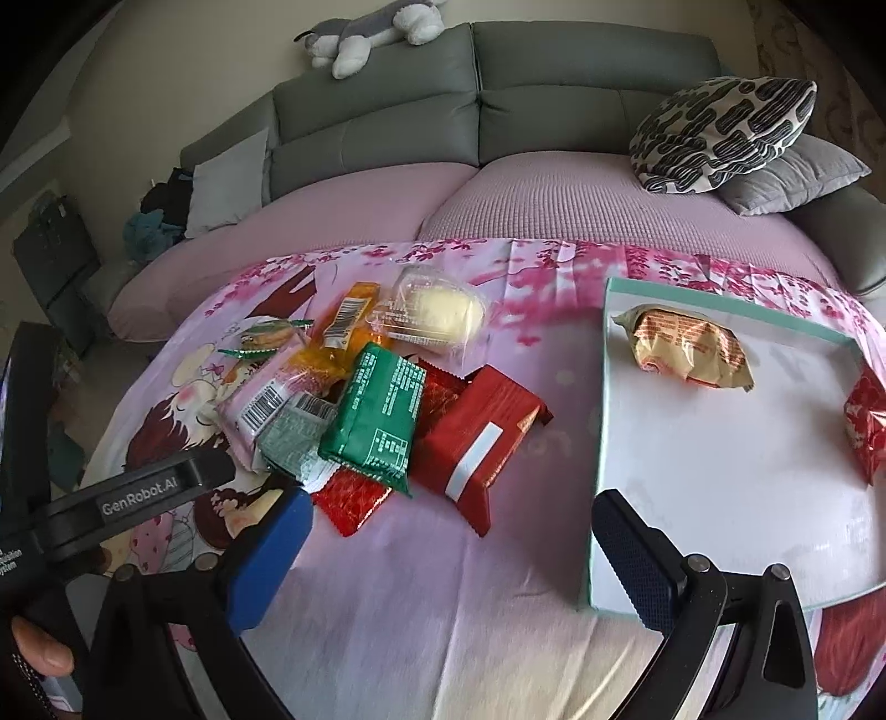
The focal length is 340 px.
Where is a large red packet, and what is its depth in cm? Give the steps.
Location: (475, 437)
Edge pixels: (446, 496), (520, 385)
Size in the image = sqrt((520 - 446)**2 + (496 - 385)**2) = 133 px
Real size ~ 7.3 cm
Depth = focal length * real size / size in the image = 340 * 7.3 / 133 = 18.7 cm
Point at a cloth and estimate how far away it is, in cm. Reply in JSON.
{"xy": [420, 609], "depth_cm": 14.2}
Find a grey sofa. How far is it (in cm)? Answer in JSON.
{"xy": [482, 111], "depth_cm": 72.6}
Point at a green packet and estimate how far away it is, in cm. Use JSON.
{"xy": [376, 410], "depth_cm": 17.7}
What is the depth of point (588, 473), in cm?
17.3
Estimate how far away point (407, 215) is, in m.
0.543
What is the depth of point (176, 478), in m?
0.103
